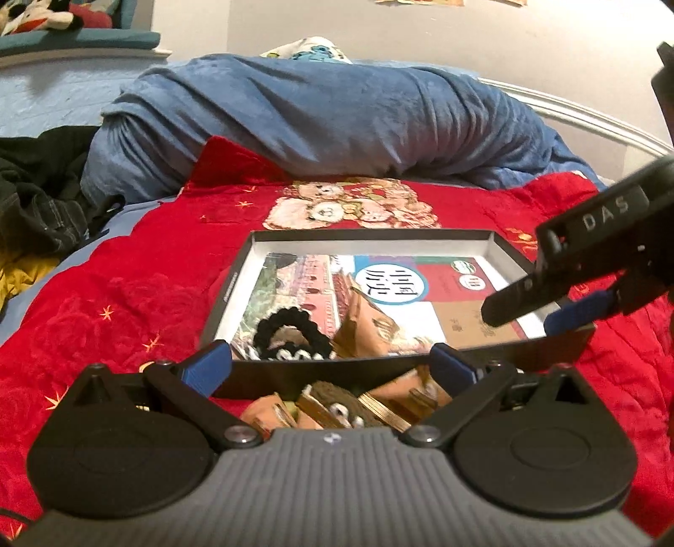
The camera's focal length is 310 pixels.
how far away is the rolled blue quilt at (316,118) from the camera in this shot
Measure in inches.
23.3 in
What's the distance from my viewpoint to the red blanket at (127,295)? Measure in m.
0.279 m
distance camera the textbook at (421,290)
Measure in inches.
12.5 in
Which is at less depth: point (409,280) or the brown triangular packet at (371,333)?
The brown triangular packet at (371,333)
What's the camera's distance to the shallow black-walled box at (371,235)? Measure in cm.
38.1 cm
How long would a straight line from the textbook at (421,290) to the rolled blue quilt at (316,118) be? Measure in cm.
44.8 cm
